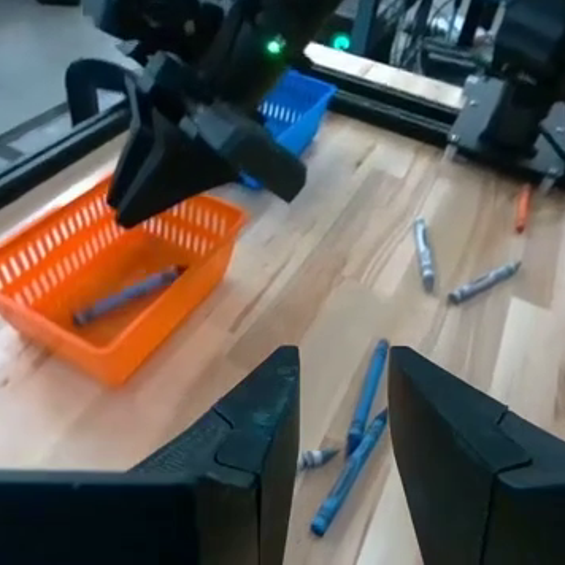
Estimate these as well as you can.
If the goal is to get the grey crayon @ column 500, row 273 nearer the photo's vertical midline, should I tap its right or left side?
right
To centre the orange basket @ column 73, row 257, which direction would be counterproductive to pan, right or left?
right
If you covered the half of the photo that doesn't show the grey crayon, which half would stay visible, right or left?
right
